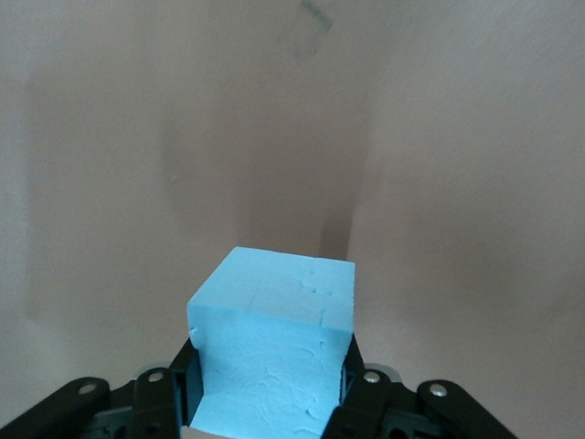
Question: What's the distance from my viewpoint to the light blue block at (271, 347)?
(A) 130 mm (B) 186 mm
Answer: (A) 130 mm

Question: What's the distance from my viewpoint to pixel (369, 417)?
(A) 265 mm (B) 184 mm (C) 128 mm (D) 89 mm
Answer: (D) 89 mm

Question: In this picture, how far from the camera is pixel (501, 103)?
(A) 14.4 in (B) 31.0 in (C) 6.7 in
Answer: (C) 6.7 in

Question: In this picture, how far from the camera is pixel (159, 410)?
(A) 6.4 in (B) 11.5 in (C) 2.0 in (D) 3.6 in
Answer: (D) 3.6 in

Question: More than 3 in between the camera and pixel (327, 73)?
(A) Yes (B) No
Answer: (A) Yes

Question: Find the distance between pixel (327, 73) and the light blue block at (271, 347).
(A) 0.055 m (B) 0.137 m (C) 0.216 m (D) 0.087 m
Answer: (B) 0.137 m

